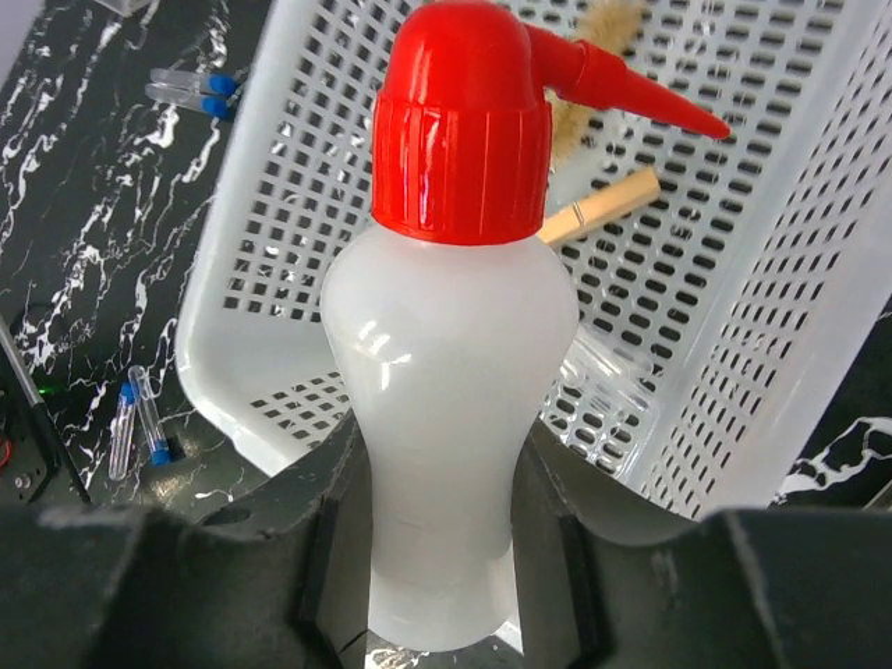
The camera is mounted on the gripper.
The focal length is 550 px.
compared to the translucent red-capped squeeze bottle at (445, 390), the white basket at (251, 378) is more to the left in this shot.
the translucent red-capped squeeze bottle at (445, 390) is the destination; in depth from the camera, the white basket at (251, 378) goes closer
